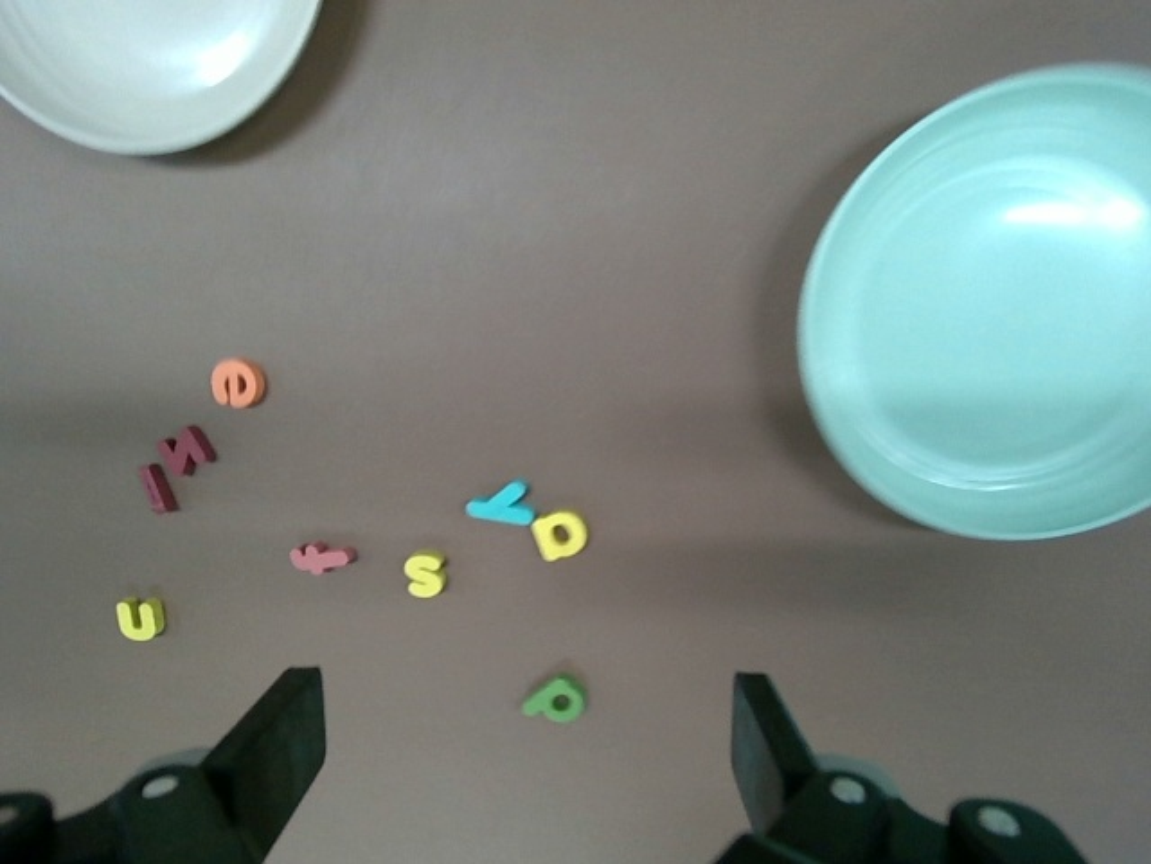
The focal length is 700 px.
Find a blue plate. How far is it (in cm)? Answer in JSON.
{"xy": [977, 305], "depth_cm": 31.7}
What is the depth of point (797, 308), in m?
0.332
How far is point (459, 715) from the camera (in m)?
0.406
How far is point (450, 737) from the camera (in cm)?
41.0
